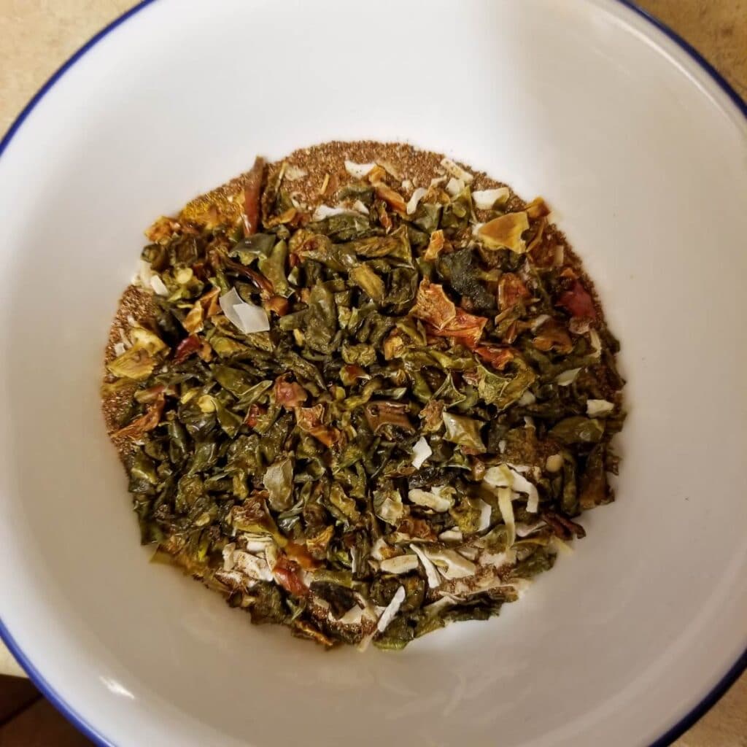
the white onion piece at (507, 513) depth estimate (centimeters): 19
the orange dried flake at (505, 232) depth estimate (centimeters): 19
